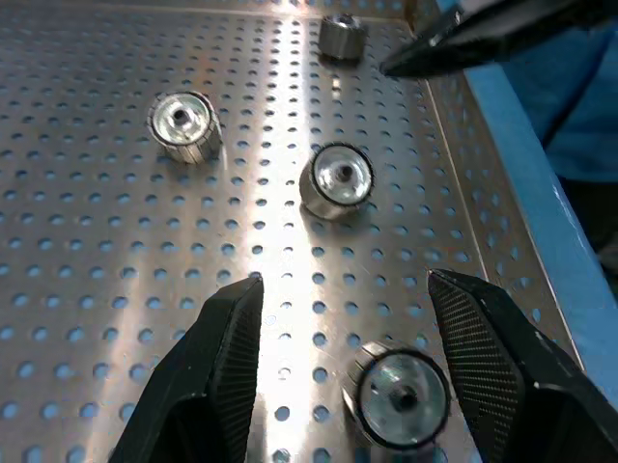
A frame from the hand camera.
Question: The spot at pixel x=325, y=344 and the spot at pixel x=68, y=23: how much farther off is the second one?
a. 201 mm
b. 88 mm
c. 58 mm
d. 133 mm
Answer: d

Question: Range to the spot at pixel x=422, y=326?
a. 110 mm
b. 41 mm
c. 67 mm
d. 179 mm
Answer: d

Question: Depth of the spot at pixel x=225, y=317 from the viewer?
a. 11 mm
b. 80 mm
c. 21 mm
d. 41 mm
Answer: b

